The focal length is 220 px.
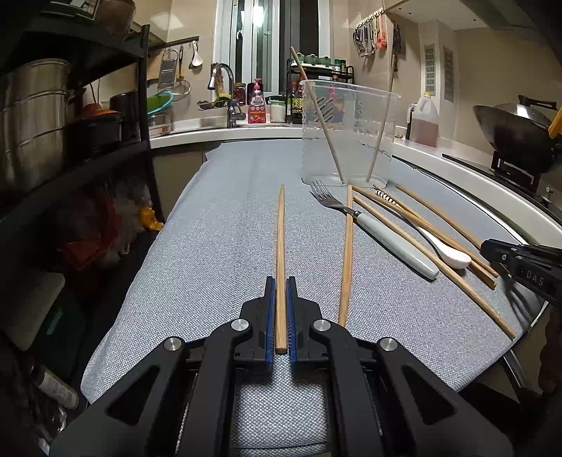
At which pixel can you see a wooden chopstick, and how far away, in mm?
(280, 246), 171 mm

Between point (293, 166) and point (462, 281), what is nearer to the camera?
point (462, 281)

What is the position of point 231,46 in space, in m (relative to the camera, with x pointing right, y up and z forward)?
(-0.338, 1.234, 1.049)

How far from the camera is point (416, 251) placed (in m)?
0.152

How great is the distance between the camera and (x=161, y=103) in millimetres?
901

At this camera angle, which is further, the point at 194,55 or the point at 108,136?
the point at 194,55

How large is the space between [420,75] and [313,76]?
63.9 centimetres

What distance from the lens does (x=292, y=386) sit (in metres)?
0.077

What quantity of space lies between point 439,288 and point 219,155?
1.772 ft

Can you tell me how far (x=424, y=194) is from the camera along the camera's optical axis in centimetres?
29.8

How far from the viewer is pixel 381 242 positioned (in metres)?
0.179

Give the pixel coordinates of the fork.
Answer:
[383, 236]

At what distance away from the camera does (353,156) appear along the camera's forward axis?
299 millimetres

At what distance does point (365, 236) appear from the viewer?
0.191 metres

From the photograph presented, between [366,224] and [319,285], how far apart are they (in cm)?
9.2

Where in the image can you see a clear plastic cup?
(346, 133)

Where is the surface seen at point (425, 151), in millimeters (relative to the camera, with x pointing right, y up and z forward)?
(373, 198, 439)

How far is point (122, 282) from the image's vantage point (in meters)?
0.531

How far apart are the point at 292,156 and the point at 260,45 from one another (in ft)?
4.001

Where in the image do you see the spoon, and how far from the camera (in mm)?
(445, 251), 149 mm
